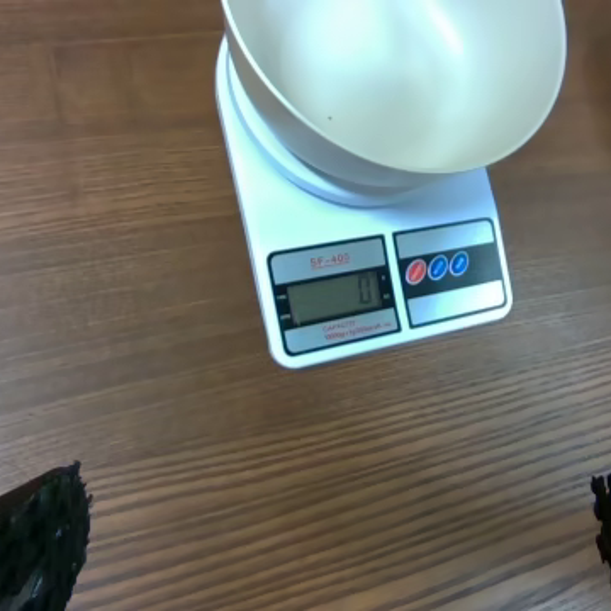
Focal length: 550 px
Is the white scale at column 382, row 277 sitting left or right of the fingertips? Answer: right
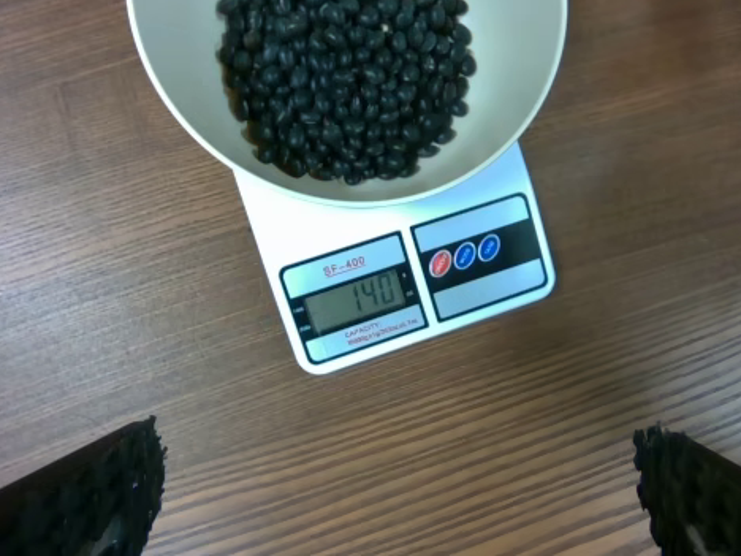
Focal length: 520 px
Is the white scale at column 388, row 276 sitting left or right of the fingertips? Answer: left
